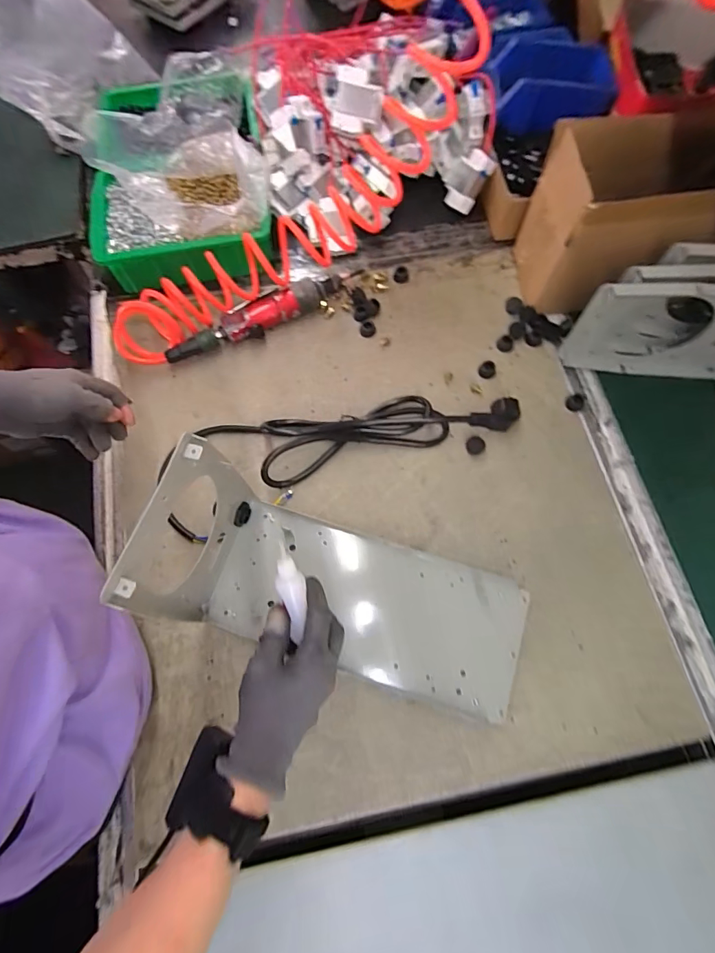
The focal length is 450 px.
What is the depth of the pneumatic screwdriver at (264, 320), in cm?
63.3
